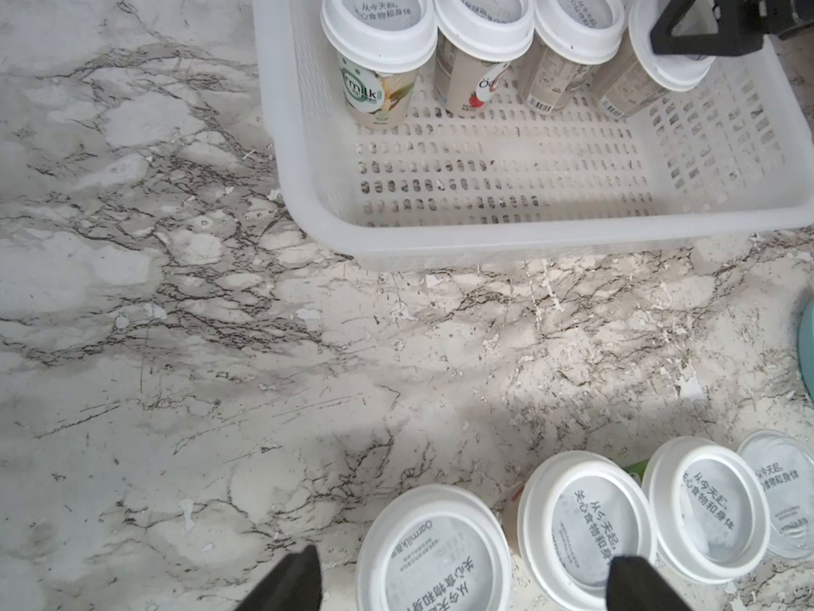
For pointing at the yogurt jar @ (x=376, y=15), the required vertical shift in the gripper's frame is up.
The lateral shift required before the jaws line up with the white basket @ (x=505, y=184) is 4 centimeters right.
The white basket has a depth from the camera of 35 centimeters.
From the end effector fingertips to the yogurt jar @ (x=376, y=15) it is 30 centimeters.
